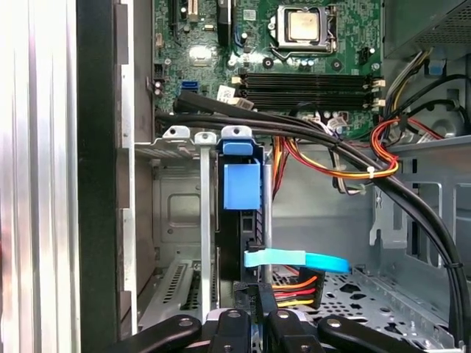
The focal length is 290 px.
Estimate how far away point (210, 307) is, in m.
0.173
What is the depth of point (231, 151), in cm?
16.4
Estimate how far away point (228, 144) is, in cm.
16.3
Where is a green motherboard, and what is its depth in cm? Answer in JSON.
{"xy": [188, 53], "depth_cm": 30.4}
